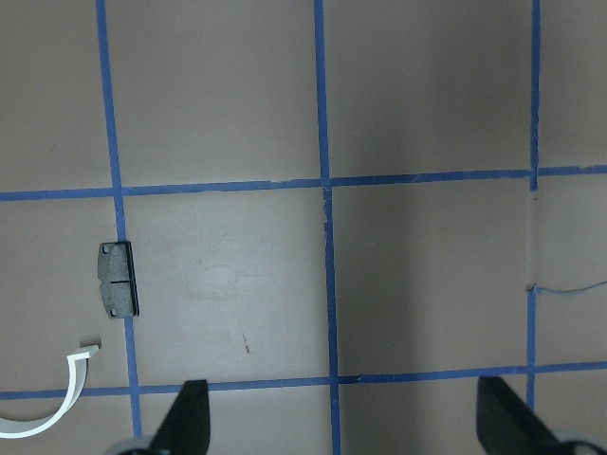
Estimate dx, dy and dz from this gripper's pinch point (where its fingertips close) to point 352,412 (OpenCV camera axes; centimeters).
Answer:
(4.4, 16.7, 37.8)

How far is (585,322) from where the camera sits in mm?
532

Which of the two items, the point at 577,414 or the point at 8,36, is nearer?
the point at 8,36

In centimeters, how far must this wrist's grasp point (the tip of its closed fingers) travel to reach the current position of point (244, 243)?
36.5

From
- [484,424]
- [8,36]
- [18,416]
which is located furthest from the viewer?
[18,416]

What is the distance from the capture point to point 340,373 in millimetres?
532

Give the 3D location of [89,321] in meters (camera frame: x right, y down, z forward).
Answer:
(-0.256, 0.109, 0.519)

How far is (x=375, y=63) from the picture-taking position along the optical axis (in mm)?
495

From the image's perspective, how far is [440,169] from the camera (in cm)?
50.9

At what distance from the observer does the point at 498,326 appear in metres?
0.53

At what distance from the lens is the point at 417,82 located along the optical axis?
49.8cm

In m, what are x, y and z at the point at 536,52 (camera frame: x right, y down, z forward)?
(0.261, -0.200, 0.497)

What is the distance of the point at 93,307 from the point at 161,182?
169 millimetres

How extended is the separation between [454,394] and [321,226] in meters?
0.27

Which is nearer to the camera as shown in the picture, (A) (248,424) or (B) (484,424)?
(B) (484,424)

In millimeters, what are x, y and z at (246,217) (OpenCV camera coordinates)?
(-69, -14, 510)

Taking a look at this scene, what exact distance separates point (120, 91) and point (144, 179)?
101 mm

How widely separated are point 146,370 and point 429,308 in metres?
0.35

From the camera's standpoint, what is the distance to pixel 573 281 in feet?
1.73

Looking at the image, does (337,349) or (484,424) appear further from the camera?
(337,349)

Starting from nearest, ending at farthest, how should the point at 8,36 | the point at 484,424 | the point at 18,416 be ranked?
1. the point at 484,424
2. the point at 8,36
3. the point at 18,416

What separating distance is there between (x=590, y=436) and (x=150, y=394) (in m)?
0.55

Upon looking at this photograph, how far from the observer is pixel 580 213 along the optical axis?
51.8cm

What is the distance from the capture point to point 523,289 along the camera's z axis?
526mm

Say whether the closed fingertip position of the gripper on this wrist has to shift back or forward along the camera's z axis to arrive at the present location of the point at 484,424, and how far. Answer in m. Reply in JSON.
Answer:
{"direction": "back", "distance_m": 0.020}

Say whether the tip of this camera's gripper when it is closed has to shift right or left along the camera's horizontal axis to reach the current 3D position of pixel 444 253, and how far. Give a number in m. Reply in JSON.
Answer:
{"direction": "right", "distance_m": 0.151}

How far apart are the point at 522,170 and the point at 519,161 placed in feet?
0.04
